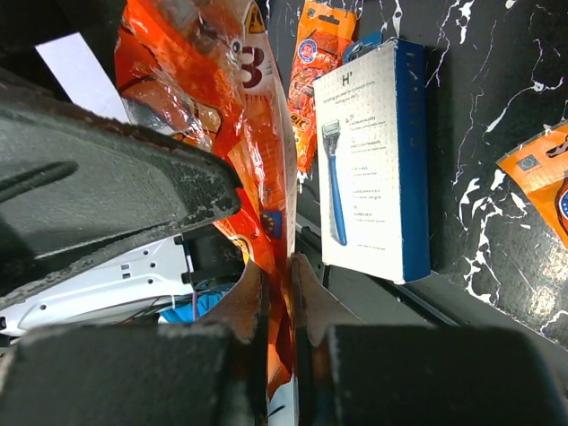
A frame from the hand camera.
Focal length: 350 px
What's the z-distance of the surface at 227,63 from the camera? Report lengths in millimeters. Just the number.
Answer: 100
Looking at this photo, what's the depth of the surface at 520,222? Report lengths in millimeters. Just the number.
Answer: 226
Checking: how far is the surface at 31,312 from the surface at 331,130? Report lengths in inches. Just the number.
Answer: 14.1
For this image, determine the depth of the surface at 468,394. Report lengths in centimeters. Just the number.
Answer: 2.9
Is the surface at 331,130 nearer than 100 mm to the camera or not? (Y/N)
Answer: N
